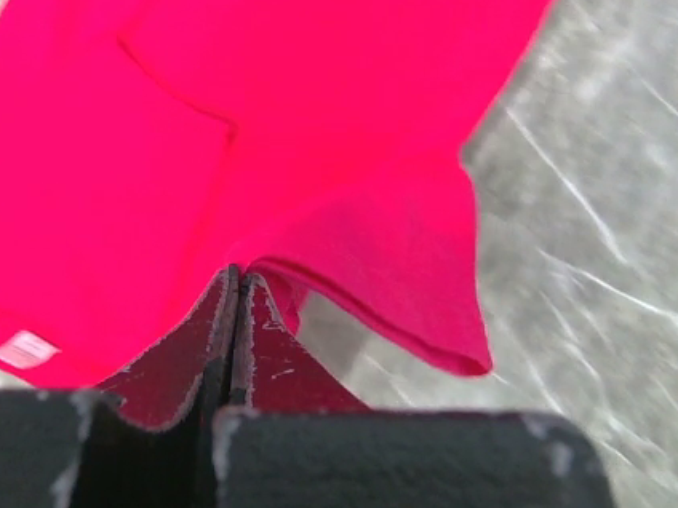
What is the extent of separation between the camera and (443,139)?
0.388 meters

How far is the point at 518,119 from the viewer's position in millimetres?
392

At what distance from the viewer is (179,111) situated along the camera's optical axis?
38.7 centimetres

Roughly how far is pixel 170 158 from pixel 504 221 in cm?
20.9

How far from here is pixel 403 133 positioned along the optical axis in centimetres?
38.8

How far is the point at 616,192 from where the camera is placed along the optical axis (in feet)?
1.273

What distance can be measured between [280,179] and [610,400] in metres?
0.229

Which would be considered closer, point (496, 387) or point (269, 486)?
point (269, 486)

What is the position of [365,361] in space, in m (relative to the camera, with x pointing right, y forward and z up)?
(0.015, 0.383, -0.064)

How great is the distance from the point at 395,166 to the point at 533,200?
8.4 centimetres

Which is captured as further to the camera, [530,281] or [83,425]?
[530,281]

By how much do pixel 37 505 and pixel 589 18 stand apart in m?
0.433

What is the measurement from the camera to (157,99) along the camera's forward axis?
0.387 meters

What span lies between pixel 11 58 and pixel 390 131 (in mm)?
257

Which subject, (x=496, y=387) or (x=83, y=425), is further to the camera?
(x=496, y=387)

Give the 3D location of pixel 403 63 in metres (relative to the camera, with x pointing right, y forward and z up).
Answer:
(0.040, 0.391, 0.120)

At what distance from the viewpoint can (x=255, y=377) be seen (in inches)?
3.37

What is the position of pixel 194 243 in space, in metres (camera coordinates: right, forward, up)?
(-0.089, 0.378, 0.006)

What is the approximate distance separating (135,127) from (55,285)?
112mm

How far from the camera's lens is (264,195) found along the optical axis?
0.384m

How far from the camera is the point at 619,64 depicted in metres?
0.393
